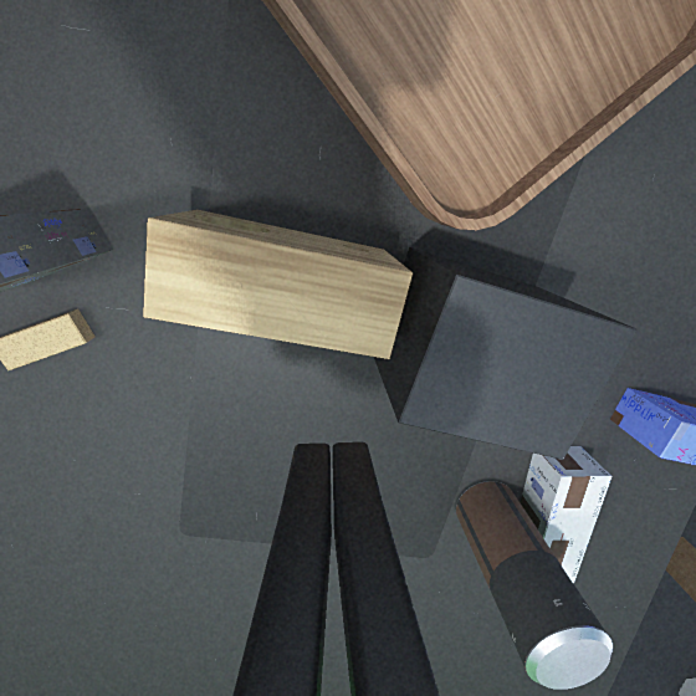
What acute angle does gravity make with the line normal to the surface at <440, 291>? 90 degrees
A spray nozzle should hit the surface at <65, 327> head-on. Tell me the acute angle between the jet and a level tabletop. 89 degrees
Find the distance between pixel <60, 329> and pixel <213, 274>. 144 millimetres
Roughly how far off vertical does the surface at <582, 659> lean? 90 degrees
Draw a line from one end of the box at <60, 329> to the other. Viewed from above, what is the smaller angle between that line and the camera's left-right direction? 19 degrees
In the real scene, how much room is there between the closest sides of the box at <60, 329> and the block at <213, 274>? 77 millimetres
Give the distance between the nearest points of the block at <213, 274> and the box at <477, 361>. 12 millimetres
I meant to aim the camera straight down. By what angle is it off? 22 degrees
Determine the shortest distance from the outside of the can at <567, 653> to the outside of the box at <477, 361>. 92 millimetres
